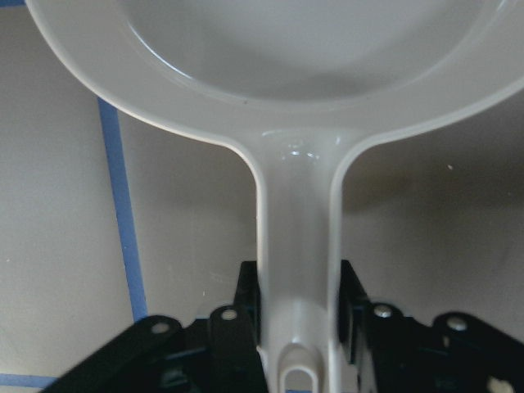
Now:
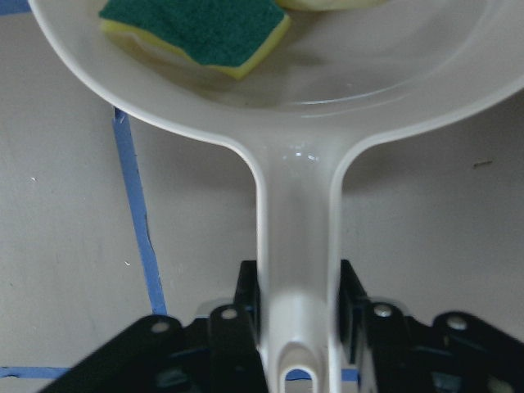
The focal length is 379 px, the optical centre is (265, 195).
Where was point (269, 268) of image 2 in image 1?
moved
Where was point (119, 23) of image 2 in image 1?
out of view
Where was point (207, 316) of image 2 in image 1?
on the gripper
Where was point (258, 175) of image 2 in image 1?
moved
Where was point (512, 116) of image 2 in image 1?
out of view
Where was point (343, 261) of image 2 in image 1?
on the gripper
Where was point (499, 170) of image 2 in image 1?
out of view
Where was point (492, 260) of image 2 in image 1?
out of view
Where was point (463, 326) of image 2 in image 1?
on the gripper
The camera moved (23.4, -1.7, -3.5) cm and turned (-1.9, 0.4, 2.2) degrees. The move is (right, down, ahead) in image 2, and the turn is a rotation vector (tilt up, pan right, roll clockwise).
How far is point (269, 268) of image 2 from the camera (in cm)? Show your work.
Match in image 1: it moved, so can't triangulate
Depth ≈ 14.3 cm
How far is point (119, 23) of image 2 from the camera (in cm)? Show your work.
Match in image 1: out of view, so can't triangulate
Depth ≈ 15.5 cm
